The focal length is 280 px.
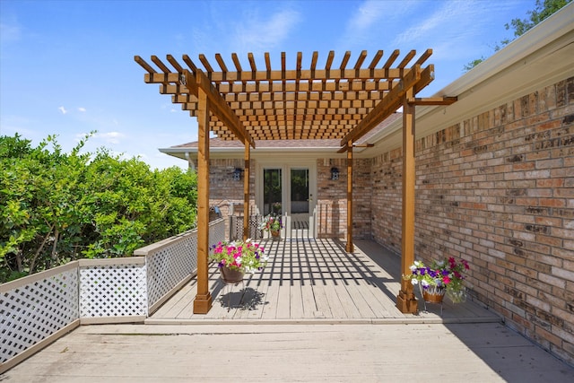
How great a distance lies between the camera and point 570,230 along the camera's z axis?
87.4 inches

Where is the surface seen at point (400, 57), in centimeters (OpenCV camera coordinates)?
(124, -146, 303)

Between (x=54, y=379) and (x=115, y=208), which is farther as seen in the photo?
(x=115, y=208)

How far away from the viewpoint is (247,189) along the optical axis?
602cm

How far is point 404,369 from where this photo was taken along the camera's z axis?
222 cm

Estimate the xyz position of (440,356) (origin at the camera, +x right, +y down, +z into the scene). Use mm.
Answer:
(1321, 1418, 2381)

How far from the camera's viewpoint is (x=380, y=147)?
6145mm

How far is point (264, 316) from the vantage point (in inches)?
120

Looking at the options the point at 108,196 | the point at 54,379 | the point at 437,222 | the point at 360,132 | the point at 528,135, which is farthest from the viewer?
the point at 360,132

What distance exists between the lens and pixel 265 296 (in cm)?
364

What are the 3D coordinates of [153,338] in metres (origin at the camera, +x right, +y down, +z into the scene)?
(-1.29, 1.43, 2.69)

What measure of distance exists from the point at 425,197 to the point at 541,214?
2.12 metres

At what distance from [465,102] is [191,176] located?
4995mm

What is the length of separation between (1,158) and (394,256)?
6.21 metres

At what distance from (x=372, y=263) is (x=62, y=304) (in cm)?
457

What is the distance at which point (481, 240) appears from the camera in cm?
326

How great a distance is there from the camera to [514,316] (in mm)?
2793

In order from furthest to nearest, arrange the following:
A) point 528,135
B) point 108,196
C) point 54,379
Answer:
1. point 108,196
2. point 528,135
3. point 54,379

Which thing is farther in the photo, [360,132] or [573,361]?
[360,132]

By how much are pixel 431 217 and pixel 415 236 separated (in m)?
0.67

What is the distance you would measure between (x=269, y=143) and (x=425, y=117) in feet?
15.0

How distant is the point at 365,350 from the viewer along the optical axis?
8.11 ft

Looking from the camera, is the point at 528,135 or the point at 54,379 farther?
the point at 528,135
